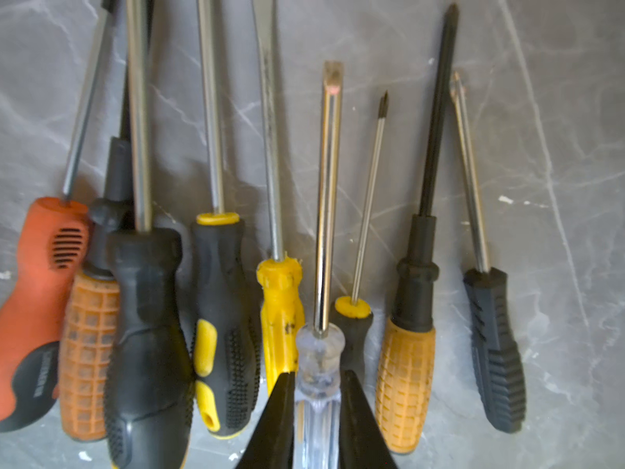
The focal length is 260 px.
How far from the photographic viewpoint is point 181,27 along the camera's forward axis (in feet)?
0.28

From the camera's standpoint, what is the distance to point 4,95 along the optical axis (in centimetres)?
8.5

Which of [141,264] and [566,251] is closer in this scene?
[141,264]

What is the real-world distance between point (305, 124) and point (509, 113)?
3.03 inches

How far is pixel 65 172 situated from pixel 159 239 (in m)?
0.05

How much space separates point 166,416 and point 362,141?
110mm

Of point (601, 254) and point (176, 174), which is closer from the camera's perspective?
point (176, 174)

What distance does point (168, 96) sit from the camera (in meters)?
0.09

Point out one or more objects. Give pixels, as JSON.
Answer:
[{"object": "screwdriver", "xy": [320, 352]}]

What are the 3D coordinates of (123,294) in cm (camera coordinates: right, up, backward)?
(-5.9, -1.7, -8.0)

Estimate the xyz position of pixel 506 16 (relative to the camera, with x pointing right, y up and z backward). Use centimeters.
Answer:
(6.6, 7.0, -9.1)

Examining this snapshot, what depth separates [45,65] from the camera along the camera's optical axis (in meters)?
0.08

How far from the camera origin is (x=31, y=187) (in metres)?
0.09

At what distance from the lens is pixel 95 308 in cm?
8.5

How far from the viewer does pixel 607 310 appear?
13.0 centimetres

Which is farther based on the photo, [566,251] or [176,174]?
[566,251]

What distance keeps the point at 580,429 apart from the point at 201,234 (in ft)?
0.74

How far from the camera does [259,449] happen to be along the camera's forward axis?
6.1 cm
